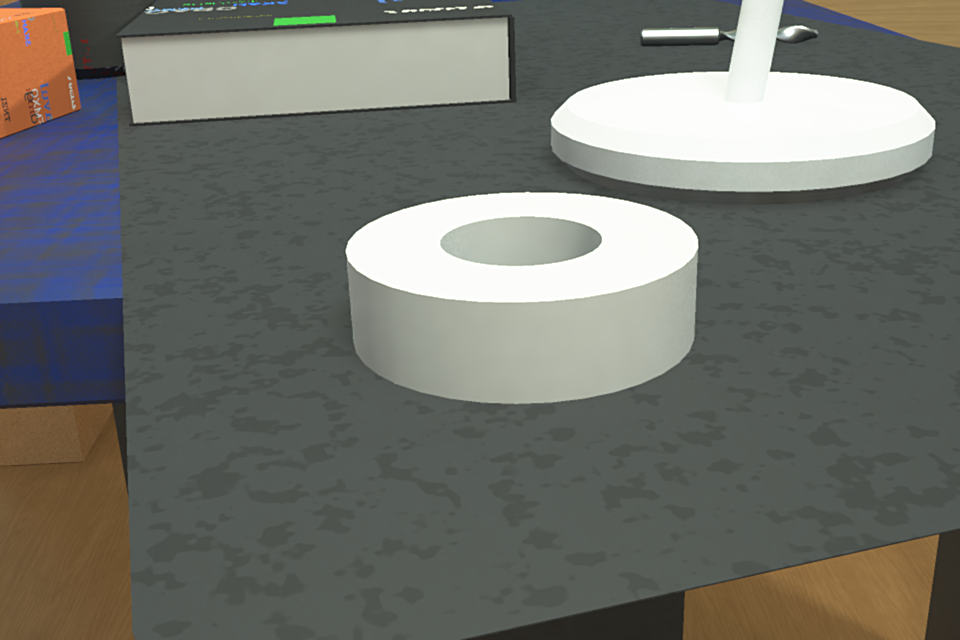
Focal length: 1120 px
What distance is point (849,192) from the camera at? [inches] Answer in JSON. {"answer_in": 12.0}
Tell me how far into the scene point (810,577) sits, measured from the camera. [inches] Answer in JSON. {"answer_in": 60.5}
Between the book at (314,58) and point (658,203), which is at greater depth? Answer in JSON. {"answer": "book at (314,58)"}
Relative to the camera, is point (548,379) farther off than point (263,108)? Answer in JSON. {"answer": false}
Please identify which of point (372,265) and point (37,452) is nearest the camera. Answer in JSON. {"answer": "point (372,265)"}
Straight-line distance, the book at (314,58) to point (372,265)? [inches] Answer in JSON. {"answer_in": 9.6}
